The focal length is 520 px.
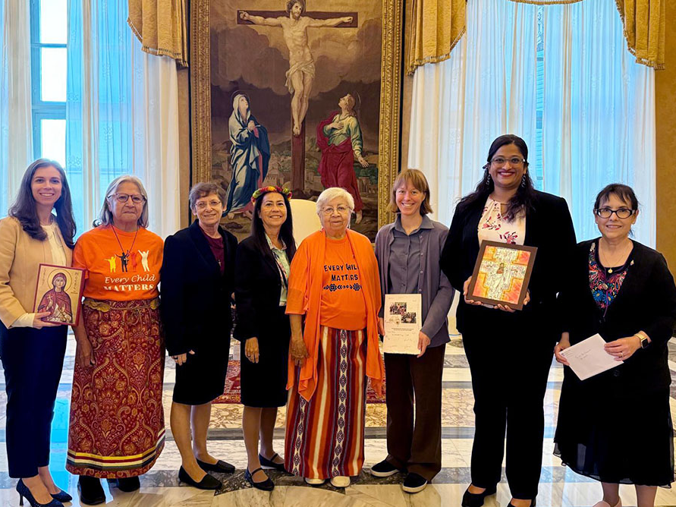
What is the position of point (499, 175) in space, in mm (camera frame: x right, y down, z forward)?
(774, -373, 2517)

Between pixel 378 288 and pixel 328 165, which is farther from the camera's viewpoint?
pixel 328 165

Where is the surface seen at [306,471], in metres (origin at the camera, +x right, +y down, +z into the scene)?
(-0.18, 1.22, 2.93)

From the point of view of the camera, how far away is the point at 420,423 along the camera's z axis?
2.90 meters

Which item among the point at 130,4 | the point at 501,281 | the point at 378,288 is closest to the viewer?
the point at 501,281

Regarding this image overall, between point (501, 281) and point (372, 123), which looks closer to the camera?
point (501, 281)

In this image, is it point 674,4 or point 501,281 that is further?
point 674,4

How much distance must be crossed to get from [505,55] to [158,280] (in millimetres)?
6105

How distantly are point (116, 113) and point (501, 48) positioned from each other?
518cm

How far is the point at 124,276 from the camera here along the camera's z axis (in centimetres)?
266

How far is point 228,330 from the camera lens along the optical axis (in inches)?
115

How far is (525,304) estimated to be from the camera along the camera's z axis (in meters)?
2.47

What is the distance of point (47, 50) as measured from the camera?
6.89m

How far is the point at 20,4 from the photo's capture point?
669 centimetres

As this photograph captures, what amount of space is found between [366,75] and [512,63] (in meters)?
2.00

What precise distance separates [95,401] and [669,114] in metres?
8.13

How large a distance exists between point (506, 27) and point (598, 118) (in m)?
1.81

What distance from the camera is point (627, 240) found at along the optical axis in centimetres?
245

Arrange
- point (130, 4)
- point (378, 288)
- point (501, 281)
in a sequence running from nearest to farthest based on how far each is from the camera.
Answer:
point (501, 281) → point (378, 288) → point (130, 4)

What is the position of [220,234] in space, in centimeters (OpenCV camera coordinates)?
(-68, -11, 302)

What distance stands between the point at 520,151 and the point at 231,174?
515 centimetres

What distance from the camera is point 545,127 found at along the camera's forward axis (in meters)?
7.32

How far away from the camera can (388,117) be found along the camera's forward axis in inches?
280
